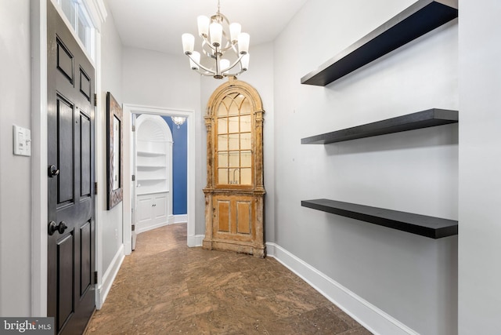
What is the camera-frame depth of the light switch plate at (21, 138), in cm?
101.6
